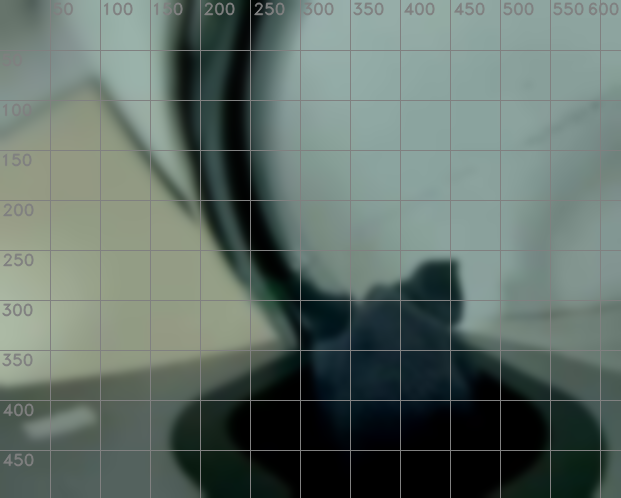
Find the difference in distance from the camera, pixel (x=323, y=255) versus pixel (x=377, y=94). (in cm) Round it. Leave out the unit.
22
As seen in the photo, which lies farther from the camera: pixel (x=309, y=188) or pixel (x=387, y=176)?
pixel (x=309, y=188)
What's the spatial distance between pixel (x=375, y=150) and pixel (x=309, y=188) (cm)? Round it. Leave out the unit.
11
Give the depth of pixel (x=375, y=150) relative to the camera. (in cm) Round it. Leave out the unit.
20
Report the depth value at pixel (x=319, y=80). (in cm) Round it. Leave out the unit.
19
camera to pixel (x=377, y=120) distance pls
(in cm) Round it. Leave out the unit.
18
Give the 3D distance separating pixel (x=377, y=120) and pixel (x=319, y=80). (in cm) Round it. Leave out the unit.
5
